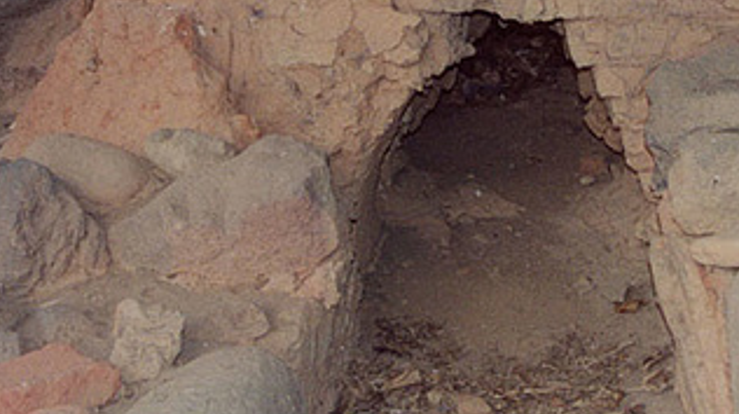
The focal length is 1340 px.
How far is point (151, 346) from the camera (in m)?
3.785
